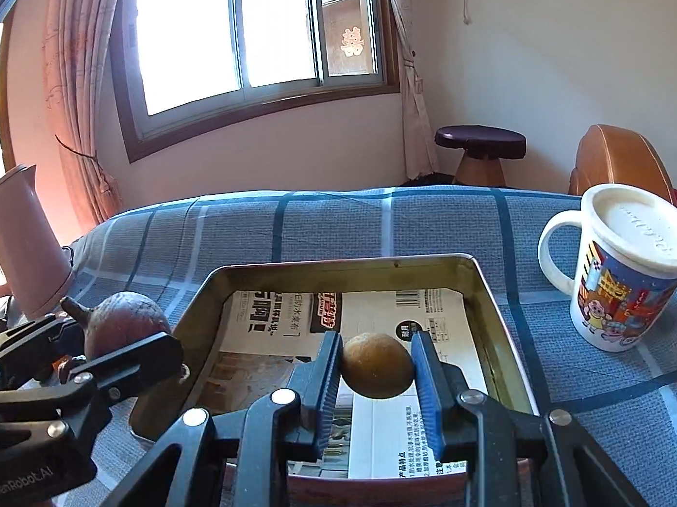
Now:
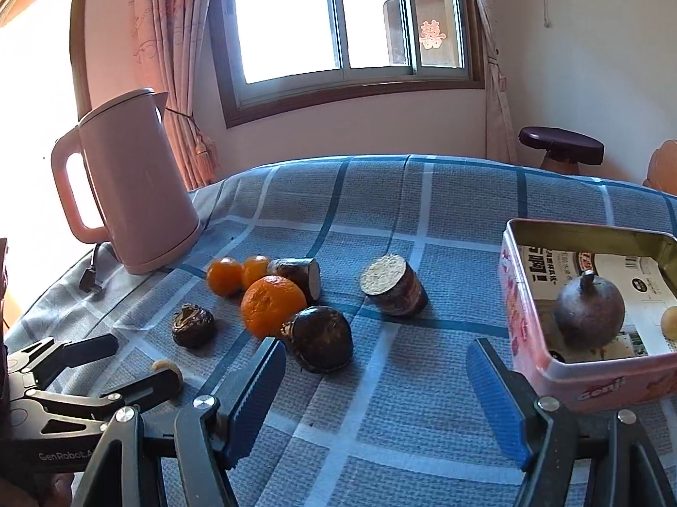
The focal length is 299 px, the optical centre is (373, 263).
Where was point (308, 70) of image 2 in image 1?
[211, 94]
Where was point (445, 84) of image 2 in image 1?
[355, 92]
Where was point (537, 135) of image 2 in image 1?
[451, 134]
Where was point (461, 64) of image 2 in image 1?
[374, 69]
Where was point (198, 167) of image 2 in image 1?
[103, 205]
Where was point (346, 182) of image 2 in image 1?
[150, 233]
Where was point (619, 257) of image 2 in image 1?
[383, 293]
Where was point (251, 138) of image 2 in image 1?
[154, 170]
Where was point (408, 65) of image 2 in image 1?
[315, 77]
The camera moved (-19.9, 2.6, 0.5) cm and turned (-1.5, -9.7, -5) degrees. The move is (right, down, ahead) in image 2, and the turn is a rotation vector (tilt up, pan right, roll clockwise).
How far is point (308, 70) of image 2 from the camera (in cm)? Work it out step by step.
In image 1: (211, 94)
Lens distortion: too large to triangulate
Depth ~ 114.6 cm
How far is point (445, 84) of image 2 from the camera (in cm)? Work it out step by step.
In image 1: (355, 92)
Lens distortion: too large to triangulate
Depth ~ 160.9 cm
